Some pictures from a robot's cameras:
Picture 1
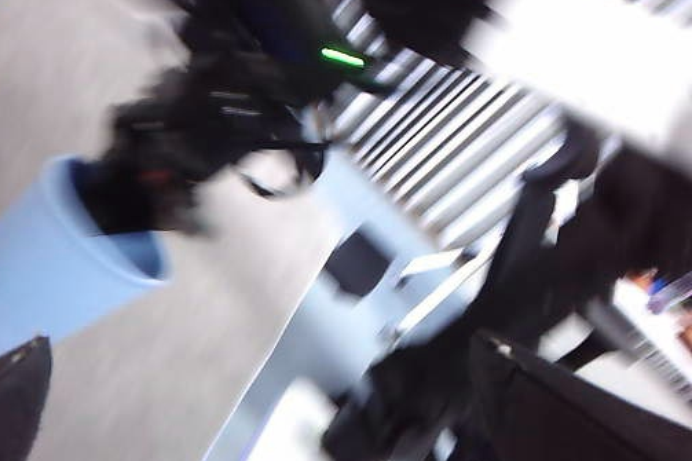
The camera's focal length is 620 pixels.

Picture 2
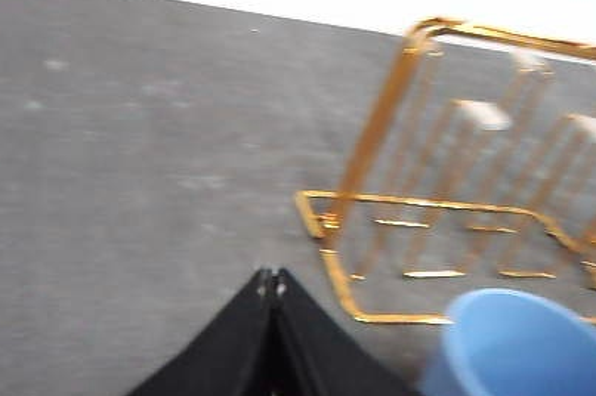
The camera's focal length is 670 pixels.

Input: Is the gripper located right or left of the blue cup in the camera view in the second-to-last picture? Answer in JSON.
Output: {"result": "right"}
